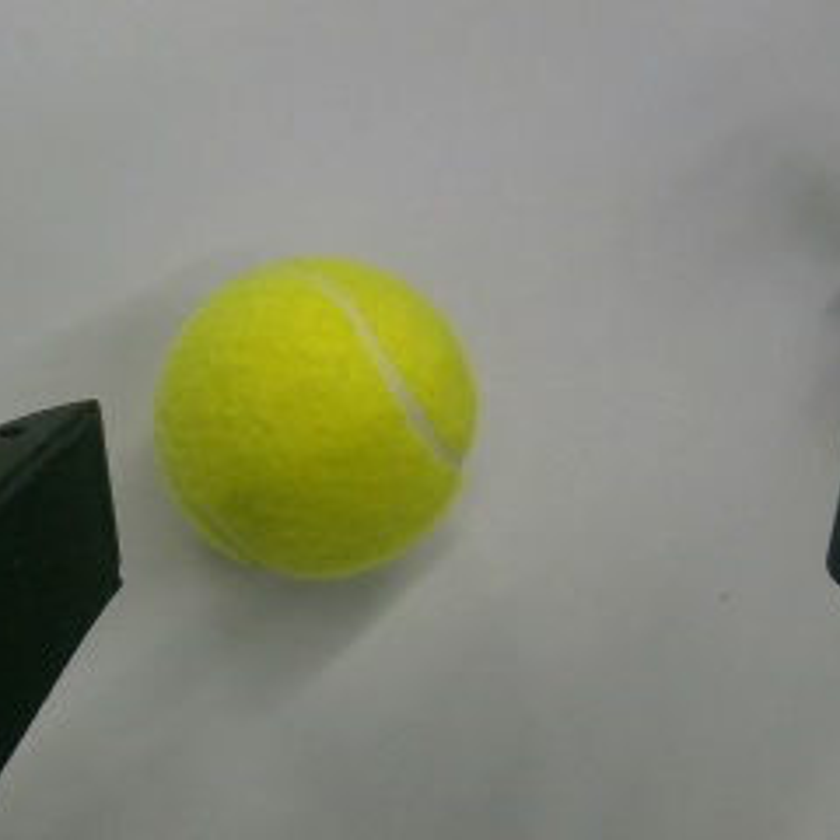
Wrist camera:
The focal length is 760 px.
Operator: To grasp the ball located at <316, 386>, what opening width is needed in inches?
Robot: 2.3 inches
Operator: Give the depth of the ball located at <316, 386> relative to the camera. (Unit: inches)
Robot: 5.2 inches
